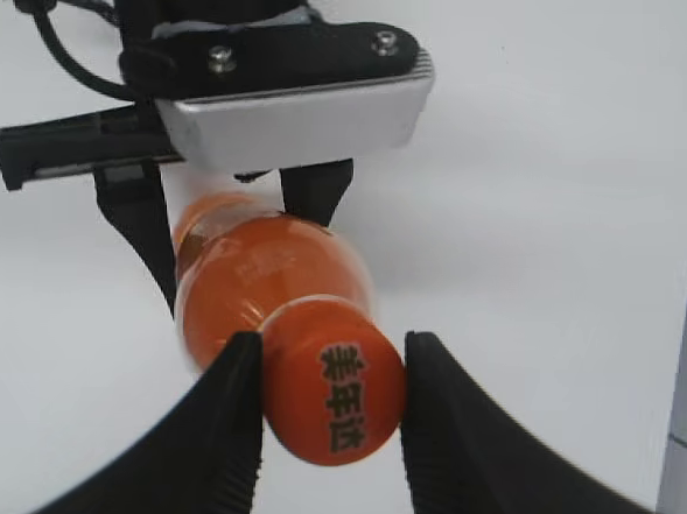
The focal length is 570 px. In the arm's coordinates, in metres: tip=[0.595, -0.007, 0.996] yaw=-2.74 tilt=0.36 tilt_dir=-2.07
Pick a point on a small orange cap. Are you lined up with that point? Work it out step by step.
Small orange cap: pixel (334, 373)
Going straight down, the gripper lands at: (335, 378)
Error right in the image ≈ -0.004 m
Error up in the image ≈ 0.007 m
Image right, in the arm's axes = (cos(yaw), sin(yaw)) = (cos(-2.74), sin(-2.74)) = (-0.920, -0.391)
Image up, in the arm's axes = (-sin(yaw), cos(yaw)) = (0.391, -0.920)
Move = error right × image right + error up × image up = -0.004 × (-0.920, -0.391) + 0.007 × (0.391, -0.920) = (0.006, -0.005) m
New position = tip + move = (0.595, -0.007) + (0.006, -0.005) = (0.601, -0.012) m
Distance to move = √(0.006² + (-0.005)²) = 0.008 m
Lined up (within 0.02 m)? 0.008 < 0.02, so yes
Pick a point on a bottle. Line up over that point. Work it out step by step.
Bottle: pixel (264, 270)
Going straight down, the gripper lands at: (335, 378)
Error right in the image ≈ -0.008 m
Error up in the image ≈ 0.017 m
Image right, in the arm's axes = (cos(yaw), sin(yaw)) = (cos(-2.74), sin(-2.74)) = (-0.920, -0.391)
Image up, in the arm's axes = (-sin(yaw), cos(yaw)) = (0.391, -0.920)
Move = error right × image right + error up × image up = -0.008 × (-0.920, -0.391) + 0.017 × (0.391, -0.920) = (0.014, -0.013) m
New position = tip + move = (0.595, -0.007) + (0.014, -0.013) = (0.609, -0.020) m
Distance to move = √(0.014² + (-0.013)²) = 0.019 m
Lined up before the move (within 0.02 m)? 0.019 < 0.02, so yes
